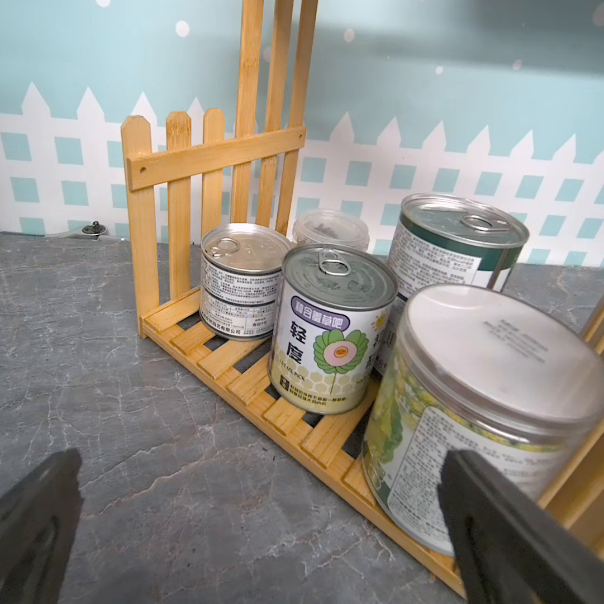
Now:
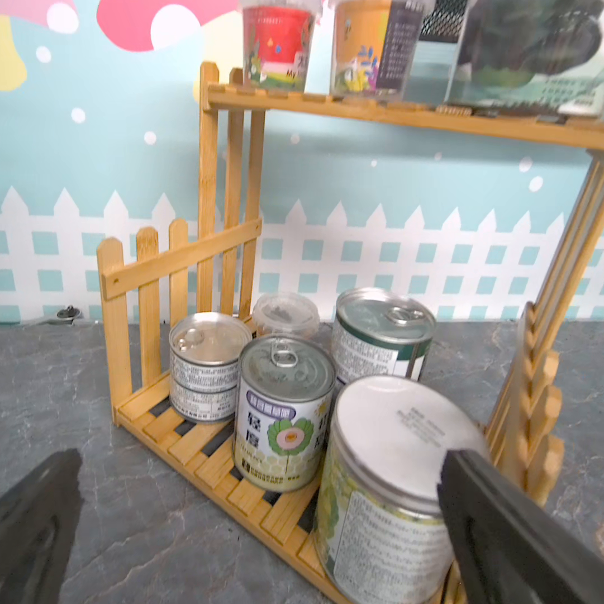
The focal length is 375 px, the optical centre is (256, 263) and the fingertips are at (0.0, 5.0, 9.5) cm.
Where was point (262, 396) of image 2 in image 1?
[311, 302]
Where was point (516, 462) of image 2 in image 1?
out of view
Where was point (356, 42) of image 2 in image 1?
out of view
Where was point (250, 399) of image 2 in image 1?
[295, 306]
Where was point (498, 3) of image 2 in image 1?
out of view
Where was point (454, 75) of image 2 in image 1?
out of view
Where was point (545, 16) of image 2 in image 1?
out of view
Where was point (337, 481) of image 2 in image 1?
[403, 397]
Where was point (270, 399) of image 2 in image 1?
[320, 305]
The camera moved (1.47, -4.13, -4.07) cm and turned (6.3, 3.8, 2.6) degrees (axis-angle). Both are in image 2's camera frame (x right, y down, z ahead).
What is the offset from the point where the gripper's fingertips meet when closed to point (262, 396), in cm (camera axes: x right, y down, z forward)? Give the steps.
In image 1: (311, 302)
Lens distortion: small, but non-square pixels can throw off triangulation
Estimated depth ~ 25.6 cm
Right of the camera ~ 0.4 cm
Down from the camera ~ 8.5 cm
From the fingertips = (right, down, depth) - fingertips = (0.4, 8.5, 25.6) - (0.0, 5.0, 9.5) = (0.4, 3.5, 16.1) cm
Is that point where the fingertips would close? no
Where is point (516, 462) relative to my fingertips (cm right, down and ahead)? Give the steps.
In image 1: out of view, so can't triangulate
Estimated depth ~ 17.0 cm
Right of the camera ~ 11.8 cm
Down from the camera ~ 8.5 cm
From the fingertips = (right, down, depth) - fingertips = (11.8, 8.5, 17.0) - (0.0, 5.0, 9.5) = (11.8, 3.5, 7.5) cm
Is that point where the fingertips would close? no
